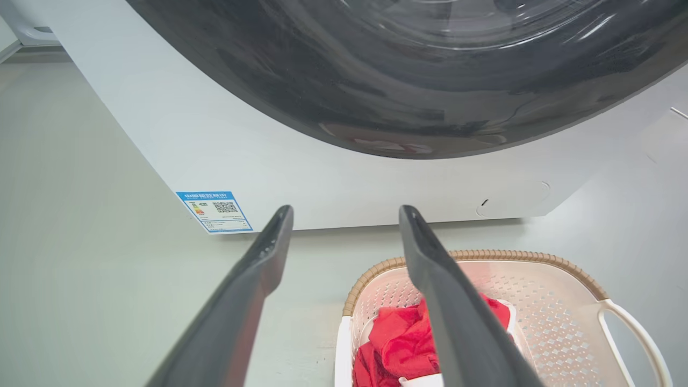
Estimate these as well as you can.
How do the spot at (115, 44) and the spot at (488, 125) compare, which is closer to the camera?

It looks like the spot at (115, 44) is nearer.

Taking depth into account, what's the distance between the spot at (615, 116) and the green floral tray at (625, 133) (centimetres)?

No green floral tray in view, so I can't say.

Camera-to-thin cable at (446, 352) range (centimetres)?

I don't see the thin cable anywhere in the frame.

The spot at (91, 288) and the spot at (419, 312): which one is nearer to the camera?

Pretty sure it's the spot at (419, 312).

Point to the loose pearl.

I'd need a view that shows the loose pearl, and this one doesn't.

Let me know the depth of the basket at (548, 312). Give it in centimetres.

It's about 32.4 cm away.

